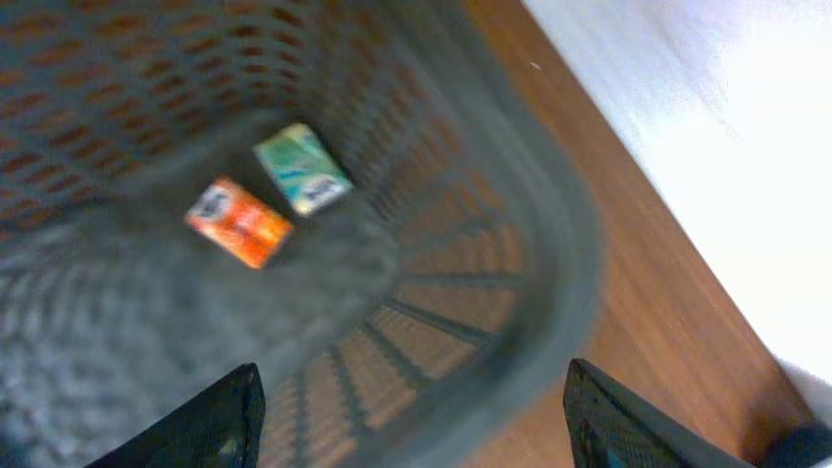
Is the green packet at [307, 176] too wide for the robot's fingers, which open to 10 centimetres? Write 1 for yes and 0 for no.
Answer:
0
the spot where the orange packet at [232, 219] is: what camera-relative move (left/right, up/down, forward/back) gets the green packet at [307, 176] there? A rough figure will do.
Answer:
left 6 centimetres / down 4 centimetres / back 2 centimetres
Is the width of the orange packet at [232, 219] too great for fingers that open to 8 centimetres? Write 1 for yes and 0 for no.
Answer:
0
